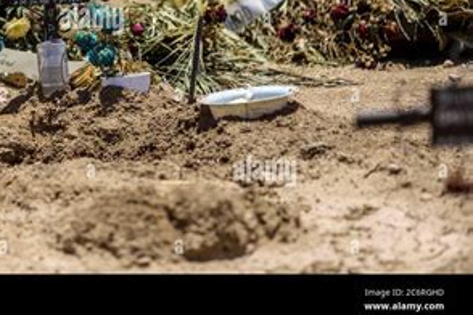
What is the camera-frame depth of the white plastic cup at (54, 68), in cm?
777.7
